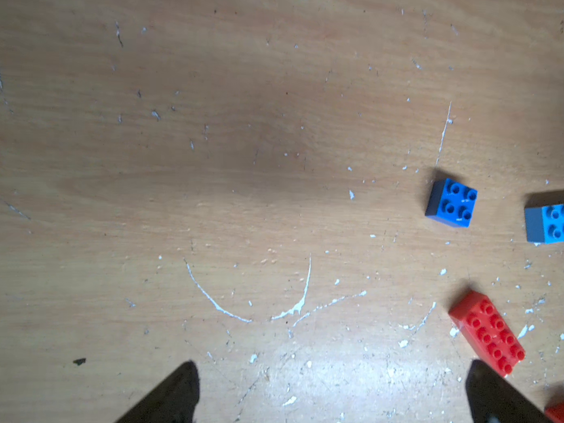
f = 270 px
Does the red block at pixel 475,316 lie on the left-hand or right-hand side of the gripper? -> Right
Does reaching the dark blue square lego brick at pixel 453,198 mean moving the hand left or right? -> Right
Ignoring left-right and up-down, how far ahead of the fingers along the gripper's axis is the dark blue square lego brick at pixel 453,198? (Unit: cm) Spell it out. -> Fifteen centimetres
